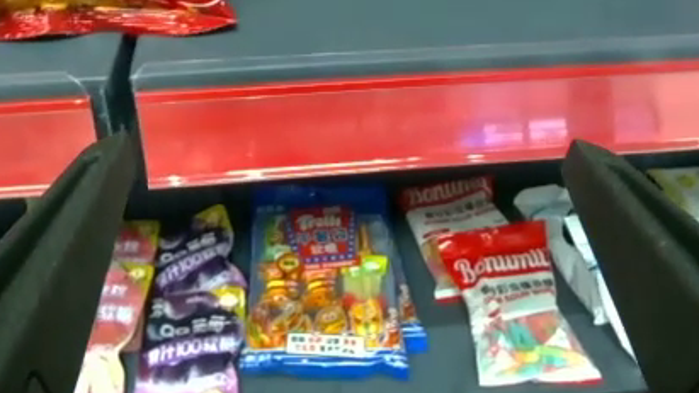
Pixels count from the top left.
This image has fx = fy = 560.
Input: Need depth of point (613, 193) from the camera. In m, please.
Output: It's about 0.114m away.
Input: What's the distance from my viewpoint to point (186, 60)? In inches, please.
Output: Around 9.3in.
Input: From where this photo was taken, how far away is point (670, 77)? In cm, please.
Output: Its depth is about 25.3cm.
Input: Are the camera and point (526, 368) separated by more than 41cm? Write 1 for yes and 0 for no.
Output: 1
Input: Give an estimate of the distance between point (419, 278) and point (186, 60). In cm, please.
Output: Close to 45.1cm.
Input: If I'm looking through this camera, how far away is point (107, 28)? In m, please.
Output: That's 0.249m.
